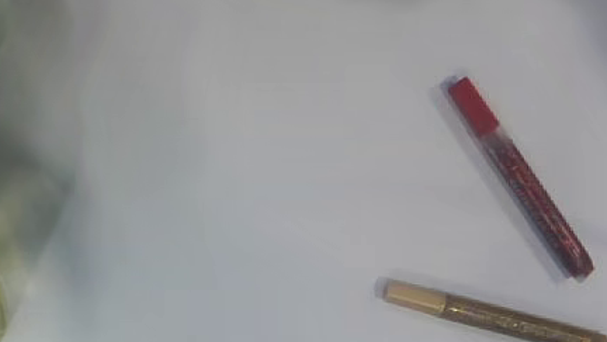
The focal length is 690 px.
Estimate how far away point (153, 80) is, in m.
0.378
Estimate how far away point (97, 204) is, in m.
0.374
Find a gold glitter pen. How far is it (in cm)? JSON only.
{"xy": [455, 308], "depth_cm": 37.7}
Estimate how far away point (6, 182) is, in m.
0.371
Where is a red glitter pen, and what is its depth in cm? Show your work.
Position in the image: (502, 154)
Edge pixels: (452, 79), (585, 276)
Span in pixels = √((585 - 452)² + (276 - 79)²) = 238 px
Real span ≈ 13.1 cm
Distance from the camera = focal length × real span / span in pixels = 690 × 13.1 / 238 = 38.0 cm
